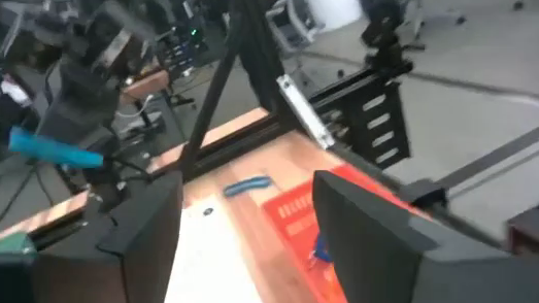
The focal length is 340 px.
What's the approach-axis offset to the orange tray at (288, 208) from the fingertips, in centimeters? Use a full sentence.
To be level with the orange tray at (288, 208), the gripper must still advance 23.2 cm.

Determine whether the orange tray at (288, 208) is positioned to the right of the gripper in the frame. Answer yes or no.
yes

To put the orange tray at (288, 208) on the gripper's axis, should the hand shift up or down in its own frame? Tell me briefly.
Move down.

